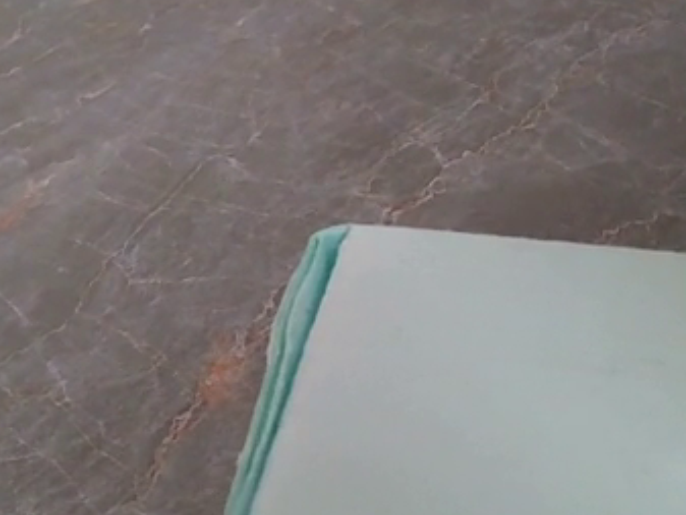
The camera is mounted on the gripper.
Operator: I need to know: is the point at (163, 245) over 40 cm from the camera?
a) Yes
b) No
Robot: b) No
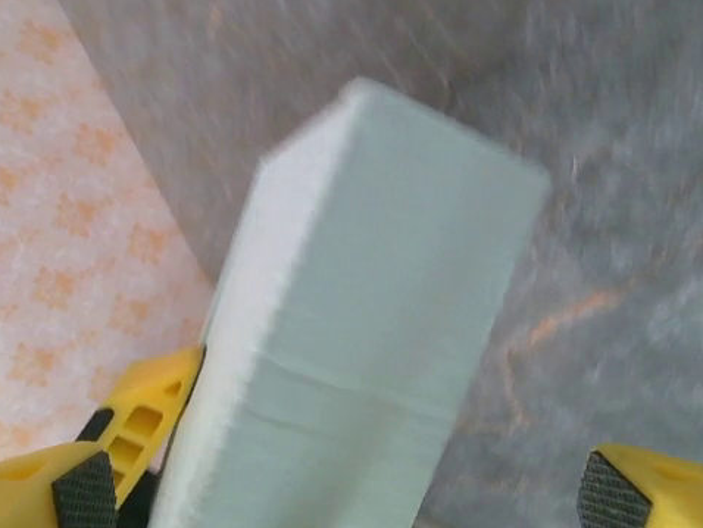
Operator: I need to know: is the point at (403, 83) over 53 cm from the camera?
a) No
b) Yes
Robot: a) No
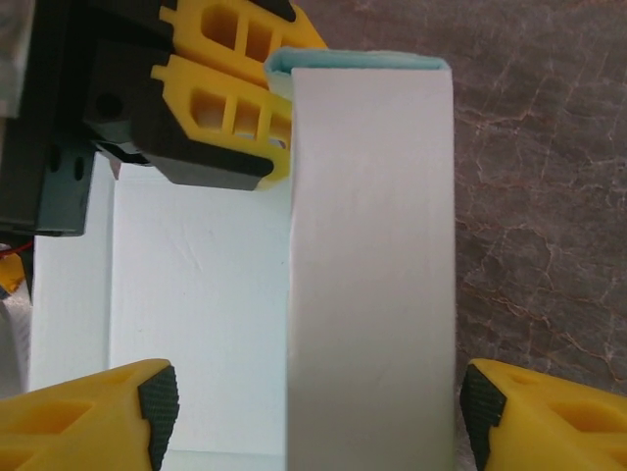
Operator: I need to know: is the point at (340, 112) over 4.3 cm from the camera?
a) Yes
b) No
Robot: a) Yes
